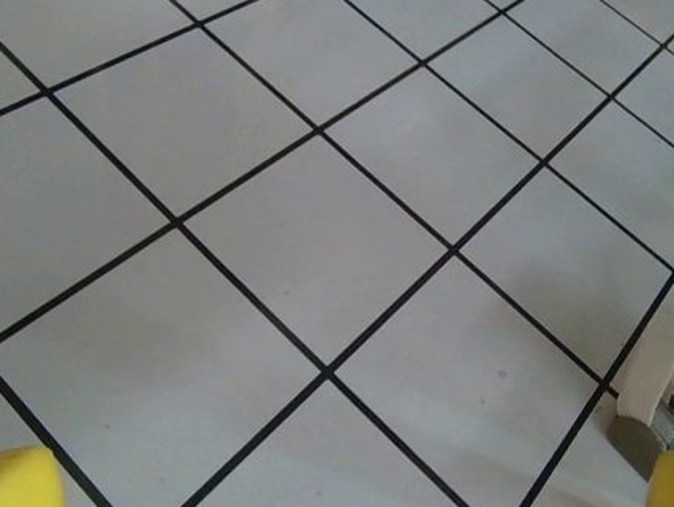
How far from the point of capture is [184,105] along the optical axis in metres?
0.336

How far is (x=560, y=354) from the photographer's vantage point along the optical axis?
31.2 cm

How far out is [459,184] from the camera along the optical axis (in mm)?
355

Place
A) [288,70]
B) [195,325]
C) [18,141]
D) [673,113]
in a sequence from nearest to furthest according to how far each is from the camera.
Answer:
1. [195,325]
2. [18,141]
3. [288,70]
4. [673,113]

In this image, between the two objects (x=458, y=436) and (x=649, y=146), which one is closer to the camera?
(x=458, y=436)

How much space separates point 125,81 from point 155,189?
2.84 inches

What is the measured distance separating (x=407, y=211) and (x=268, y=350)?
0.112 m

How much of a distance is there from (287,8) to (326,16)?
0.026 m

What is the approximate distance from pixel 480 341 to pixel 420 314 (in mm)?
32

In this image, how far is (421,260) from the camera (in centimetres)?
32.1

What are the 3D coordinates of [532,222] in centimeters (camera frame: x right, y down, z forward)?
(11.1, -1.7, 35.4)

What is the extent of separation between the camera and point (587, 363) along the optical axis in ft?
1.027

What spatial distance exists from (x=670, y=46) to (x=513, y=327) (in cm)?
32.0

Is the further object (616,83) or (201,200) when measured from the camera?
(616,83)

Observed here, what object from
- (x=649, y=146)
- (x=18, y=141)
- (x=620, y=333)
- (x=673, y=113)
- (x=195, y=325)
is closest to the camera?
(x=195, y=325)

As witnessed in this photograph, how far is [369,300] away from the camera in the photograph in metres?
0.301

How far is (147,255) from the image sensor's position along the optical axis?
285 mm

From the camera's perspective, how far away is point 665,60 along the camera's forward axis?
476mm

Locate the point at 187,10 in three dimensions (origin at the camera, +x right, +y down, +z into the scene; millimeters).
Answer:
(-89, -145, 374)

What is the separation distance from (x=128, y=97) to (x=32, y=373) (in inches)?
6.03

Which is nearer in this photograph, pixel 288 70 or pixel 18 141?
pixel 18 141

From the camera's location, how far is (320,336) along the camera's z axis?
28.5cm

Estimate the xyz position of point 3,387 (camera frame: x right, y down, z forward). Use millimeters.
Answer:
(-128, 51, 241)
